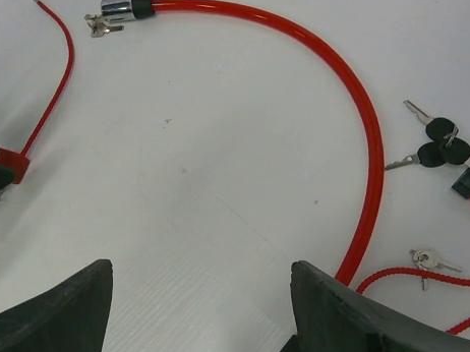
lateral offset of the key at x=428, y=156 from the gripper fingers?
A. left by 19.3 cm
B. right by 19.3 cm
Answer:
B
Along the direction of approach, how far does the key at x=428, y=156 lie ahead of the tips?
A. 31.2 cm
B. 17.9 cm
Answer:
B
